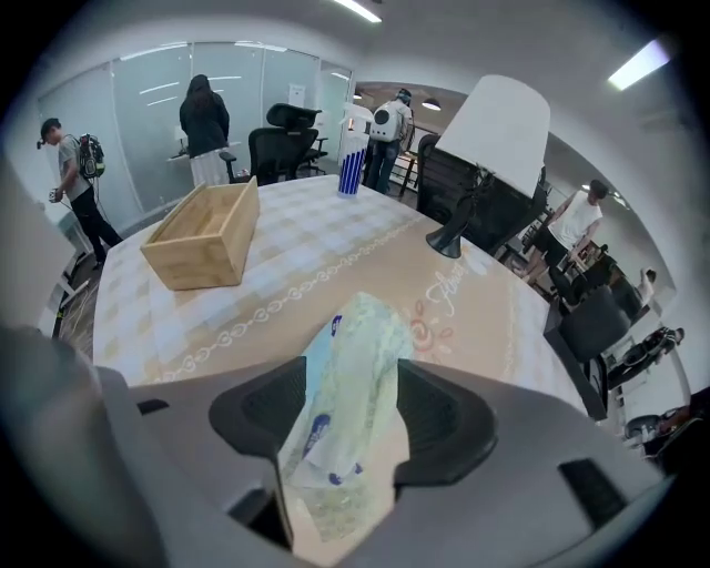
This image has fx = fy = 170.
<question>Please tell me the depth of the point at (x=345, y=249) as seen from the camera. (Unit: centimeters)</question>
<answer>30.5 centimeters.</answer>
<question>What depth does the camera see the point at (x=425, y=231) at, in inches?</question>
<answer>16.7 inches.</answer>
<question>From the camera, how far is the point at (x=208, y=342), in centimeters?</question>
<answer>15.0 centimeters.</answer>
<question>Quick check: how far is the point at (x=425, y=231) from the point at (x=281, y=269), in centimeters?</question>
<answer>37.3 centimeters.</answer>
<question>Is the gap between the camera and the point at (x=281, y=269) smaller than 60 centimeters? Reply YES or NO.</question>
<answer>YES.</answer>
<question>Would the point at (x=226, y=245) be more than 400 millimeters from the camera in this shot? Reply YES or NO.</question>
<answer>NO.</answer>
